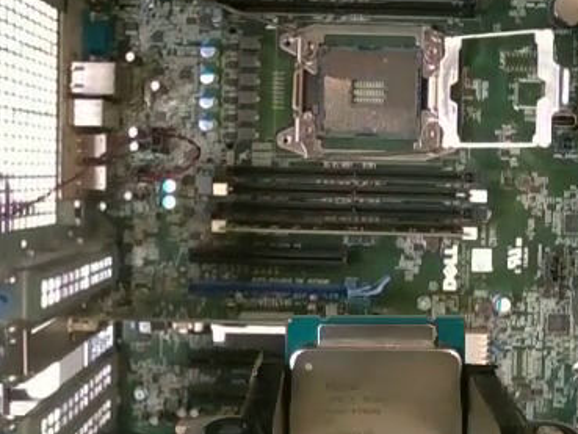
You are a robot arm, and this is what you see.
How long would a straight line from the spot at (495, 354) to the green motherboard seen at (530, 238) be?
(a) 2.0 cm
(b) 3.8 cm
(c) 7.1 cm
c
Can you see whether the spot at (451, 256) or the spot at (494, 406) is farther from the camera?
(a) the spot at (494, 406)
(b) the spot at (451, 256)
b
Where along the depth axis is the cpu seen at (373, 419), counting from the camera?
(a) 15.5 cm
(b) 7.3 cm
a
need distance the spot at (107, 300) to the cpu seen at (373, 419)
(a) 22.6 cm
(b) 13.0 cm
a
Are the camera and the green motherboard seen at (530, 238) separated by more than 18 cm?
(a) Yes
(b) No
a
